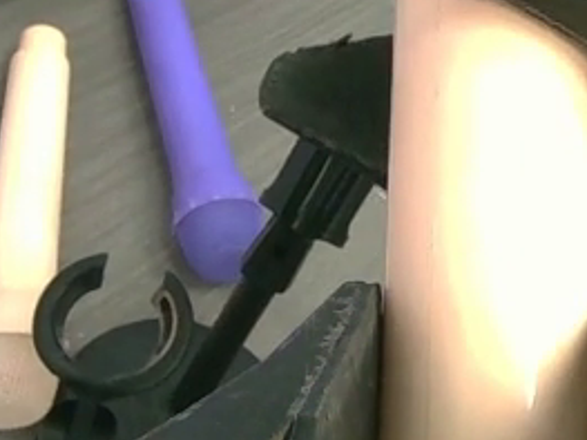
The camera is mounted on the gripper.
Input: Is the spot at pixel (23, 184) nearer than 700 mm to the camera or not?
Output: Yes
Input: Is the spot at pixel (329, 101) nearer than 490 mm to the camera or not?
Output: Yes
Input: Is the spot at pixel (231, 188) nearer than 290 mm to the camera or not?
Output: No
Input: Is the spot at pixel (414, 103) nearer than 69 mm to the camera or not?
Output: No
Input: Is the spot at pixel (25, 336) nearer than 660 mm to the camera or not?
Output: Yes
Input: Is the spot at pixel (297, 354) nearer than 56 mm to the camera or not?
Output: No
